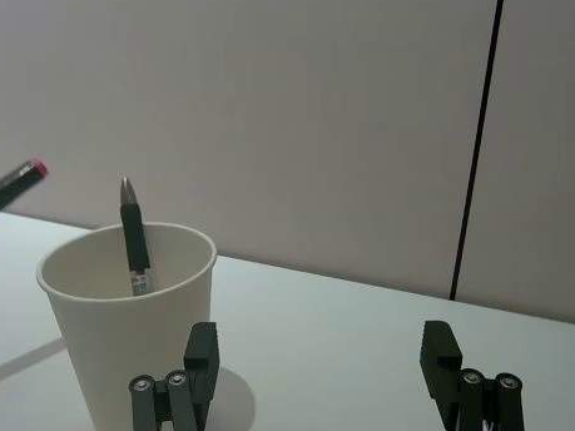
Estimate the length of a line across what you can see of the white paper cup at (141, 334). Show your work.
Physical size ≈ 7.1 cm
Endpoints: (71, 361), (208, 309)
Size in pixels = √((208 − 71)² + (361 − 309)²) = 147 px
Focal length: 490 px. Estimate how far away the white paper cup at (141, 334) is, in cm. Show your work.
Distance = focal length × physical size / size in pixels = 490 × 7.1 / 147 = 23.7 cm
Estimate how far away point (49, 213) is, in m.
0.581
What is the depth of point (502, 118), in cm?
36.8
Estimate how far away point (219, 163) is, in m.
0.471
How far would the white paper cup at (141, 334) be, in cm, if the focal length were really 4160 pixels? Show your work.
Distance = focal length × physical size / size in pixels = 4160 × 7.1 / 147 = 200.9 cm
